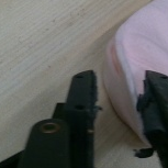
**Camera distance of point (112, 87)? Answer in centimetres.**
10.7 cm.

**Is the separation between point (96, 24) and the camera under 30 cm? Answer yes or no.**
Yes

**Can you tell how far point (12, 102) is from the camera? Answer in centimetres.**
About 12.5 cm from the camera.

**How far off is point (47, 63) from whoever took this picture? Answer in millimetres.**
Around 133 mm.

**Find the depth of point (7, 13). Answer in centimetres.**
I'd estimate 13.9 cm.

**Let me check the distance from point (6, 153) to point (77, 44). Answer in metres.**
About 0.069 m apart.

